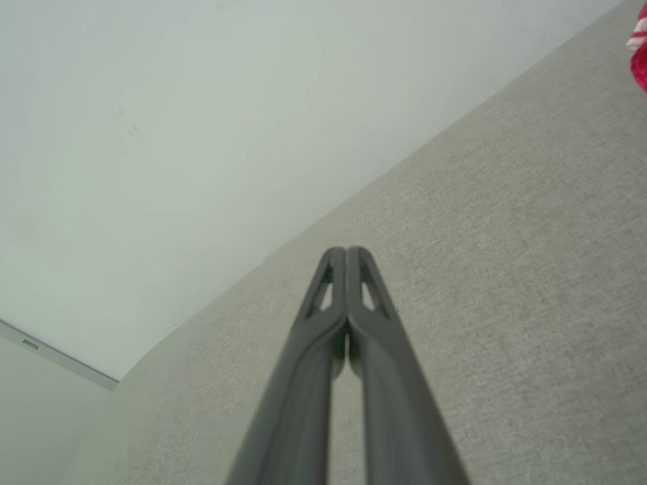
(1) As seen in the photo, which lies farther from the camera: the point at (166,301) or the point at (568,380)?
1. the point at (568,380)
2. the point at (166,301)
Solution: 2.
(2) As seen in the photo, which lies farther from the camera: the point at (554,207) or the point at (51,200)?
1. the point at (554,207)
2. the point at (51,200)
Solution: 2.
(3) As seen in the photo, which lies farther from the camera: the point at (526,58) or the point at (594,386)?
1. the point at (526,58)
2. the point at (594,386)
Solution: 1.
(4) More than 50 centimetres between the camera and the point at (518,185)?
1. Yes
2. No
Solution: 2.
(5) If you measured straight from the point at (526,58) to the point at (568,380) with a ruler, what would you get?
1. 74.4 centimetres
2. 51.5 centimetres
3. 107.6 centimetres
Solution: 2.
